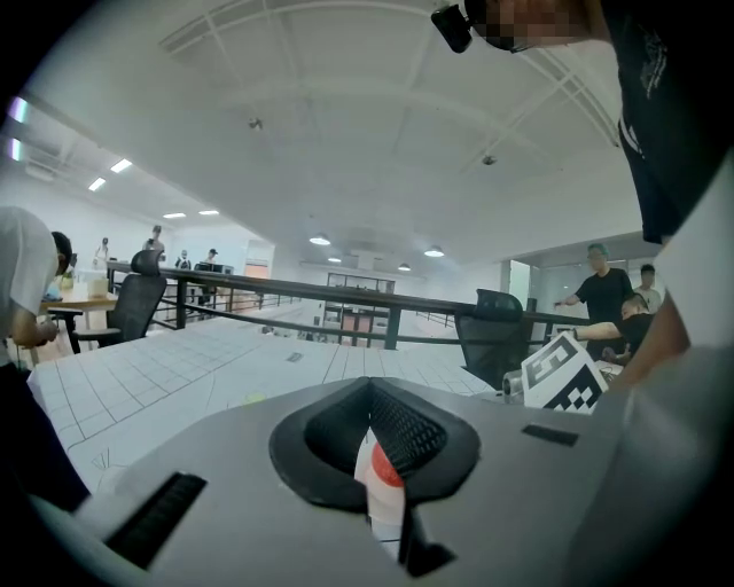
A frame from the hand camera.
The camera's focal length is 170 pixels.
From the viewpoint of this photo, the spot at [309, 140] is 232.3 centimetres away.
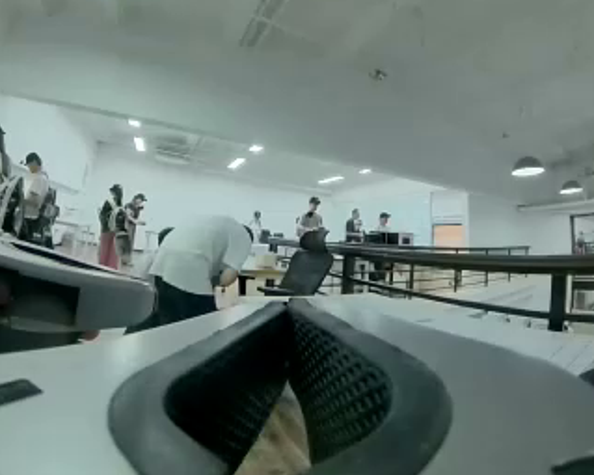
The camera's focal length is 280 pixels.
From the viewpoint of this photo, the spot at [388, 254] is 177.6 centimetres away.
